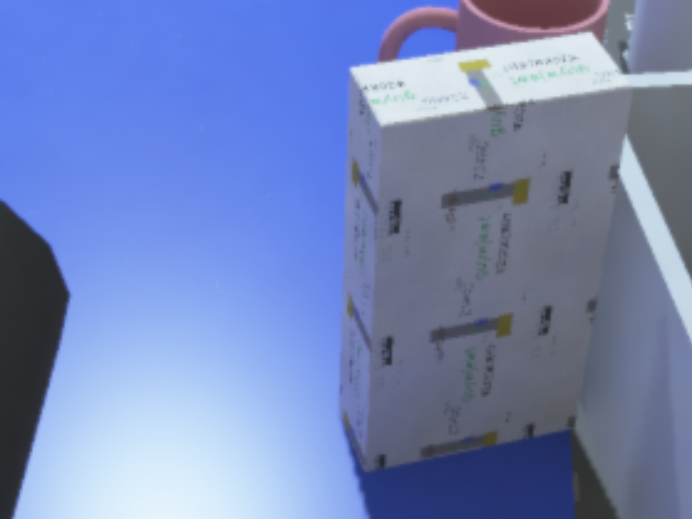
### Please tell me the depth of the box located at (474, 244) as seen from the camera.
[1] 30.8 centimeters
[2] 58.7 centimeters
2

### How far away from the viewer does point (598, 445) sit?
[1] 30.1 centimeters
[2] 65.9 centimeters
2

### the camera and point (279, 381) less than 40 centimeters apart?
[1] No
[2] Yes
1

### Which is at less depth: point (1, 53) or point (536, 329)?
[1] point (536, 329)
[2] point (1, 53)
1

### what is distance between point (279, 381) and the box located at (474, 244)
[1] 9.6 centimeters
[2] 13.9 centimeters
2

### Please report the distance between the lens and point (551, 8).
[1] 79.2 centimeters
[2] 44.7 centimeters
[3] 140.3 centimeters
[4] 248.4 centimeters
1

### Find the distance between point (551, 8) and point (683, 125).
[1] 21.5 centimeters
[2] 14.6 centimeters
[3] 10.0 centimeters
2

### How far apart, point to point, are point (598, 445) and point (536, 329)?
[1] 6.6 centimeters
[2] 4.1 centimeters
1

